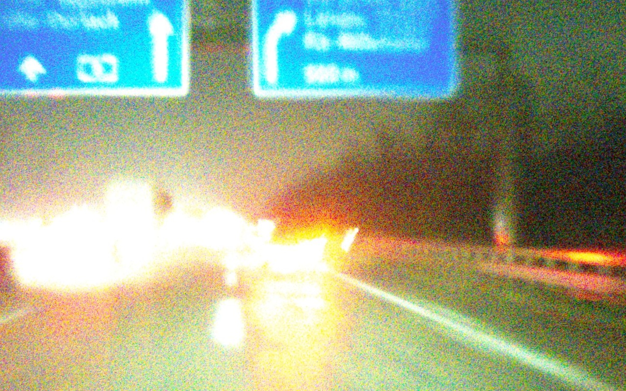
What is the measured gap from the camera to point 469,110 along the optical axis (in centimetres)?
2420

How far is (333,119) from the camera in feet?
78.6

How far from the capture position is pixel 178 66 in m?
23.5

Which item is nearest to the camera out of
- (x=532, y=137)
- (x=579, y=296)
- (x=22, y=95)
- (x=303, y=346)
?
(x=303, y=346)

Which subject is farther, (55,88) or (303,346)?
(55,88)

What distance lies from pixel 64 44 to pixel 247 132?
232 inches

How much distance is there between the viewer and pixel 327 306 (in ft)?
78.6

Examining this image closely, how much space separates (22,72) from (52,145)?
219 centimetres

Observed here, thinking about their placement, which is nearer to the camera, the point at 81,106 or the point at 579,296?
the point at 579,296

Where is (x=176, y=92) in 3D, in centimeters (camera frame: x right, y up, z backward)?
(-405, 291, -2344)

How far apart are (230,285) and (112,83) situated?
22.0 feet

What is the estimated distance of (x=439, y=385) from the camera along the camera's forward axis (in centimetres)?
785

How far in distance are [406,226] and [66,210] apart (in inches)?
402

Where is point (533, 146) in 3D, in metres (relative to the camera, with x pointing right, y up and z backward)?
(8.00, 1.70, -29.38)

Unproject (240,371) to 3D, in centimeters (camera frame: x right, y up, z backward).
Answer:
(-81, -186, -868)

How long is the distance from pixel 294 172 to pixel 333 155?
1267mm

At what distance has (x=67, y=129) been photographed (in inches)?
915

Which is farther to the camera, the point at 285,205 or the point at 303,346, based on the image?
the point at 285,205

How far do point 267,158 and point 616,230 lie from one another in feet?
34.7

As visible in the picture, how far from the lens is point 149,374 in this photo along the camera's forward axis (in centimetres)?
834

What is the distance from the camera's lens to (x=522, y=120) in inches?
1159

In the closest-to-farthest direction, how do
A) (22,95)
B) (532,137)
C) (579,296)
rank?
(579,296) < (22,95) < (532,137)

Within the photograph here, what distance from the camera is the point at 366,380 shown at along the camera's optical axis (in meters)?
8.25
